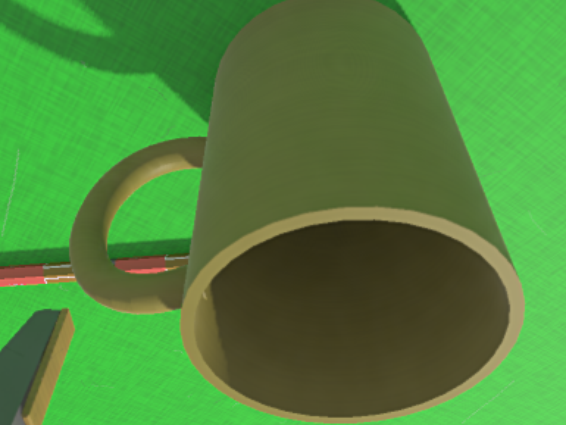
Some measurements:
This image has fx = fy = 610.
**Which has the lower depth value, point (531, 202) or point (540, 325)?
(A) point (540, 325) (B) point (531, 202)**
(B) point (531, 202)

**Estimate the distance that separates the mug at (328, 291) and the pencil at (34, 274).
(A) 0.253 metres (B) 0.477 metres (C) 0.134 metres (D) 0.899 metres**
(C) 0.134 metres

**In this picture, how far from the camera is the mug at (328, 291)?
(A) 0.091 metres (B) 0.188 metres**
(B) 0.188 metres

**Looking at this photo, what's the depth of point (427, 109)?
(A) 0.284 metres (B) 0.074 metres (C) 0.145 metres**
(C) 0.145 metres

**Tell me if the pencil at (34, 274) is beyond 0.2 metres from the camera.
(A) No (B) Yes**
(B) Yes

